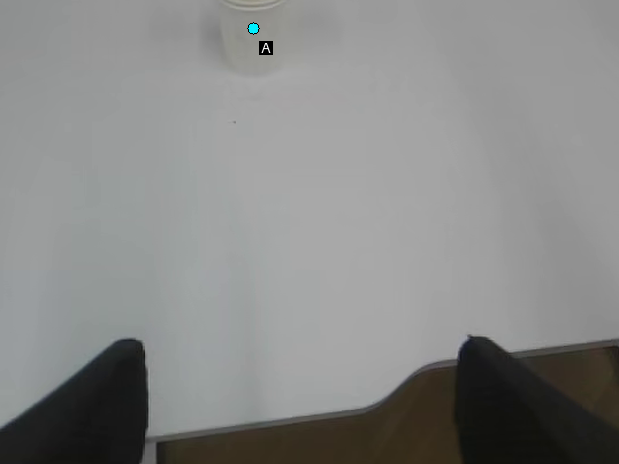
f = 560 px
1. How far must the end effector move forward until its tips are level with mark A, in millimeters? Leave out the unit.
409
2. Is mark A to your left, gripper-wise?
yes
